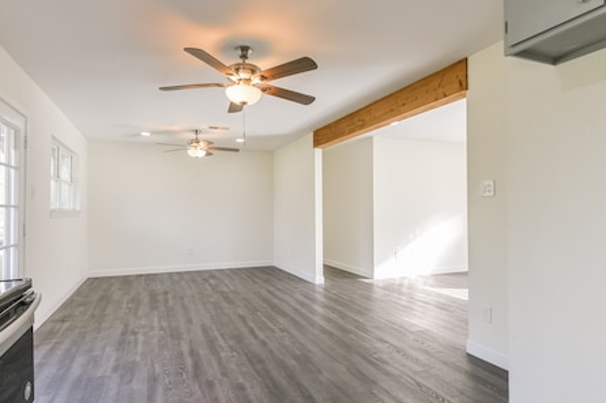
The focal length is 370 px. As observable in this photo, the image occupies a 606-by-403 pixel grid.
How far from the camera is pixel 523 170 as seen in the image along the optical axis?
1906 mm

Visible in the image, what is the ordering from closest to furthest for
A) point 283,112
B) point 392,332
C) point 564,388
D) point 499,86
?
point 564,388, point 499,86, point 392,332, point 283,112

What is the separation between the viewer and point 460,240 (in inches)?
293

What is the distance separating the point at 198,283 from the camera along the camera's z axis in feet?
19.7

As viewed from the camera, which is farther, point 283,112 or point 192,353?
point 283,112

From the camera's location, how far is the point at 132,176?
22.6ft

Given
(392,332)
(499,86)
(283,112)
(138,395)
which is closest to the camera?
(138,395)

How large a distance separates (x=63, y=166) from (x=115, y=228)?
6.23 feet

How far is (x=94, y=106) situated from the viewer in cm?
429

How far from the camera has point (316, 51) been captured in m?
2.88

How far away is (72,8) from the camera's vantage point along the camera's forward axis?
2189mm

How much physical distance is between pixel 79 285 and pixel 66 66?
13.0 ft

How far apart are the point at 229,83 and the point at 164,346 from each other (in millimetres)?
2373

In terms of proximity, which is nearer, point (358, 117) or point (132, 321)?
point (132, 321)

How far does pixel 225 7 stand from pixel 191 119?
2.87m

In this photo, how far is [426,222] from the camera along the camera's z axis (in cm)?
709

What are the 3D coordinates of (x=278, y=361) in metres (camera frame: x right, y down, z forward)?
(-0.20, 1.28, 2.94)

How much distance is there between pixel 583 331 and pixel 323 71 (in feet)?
8.47

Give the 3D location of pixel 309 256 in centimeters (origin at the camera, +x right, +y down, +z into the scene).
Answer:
(10, 93, 623)

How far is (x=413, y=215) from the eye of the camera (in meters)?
6.98

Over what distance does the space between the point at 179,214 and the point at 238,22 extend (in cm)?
542

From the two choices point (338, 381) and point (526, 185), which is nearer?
point (526, 185)

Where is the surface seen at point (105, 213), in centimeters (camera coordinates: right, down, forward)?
(-367, 22, 669)
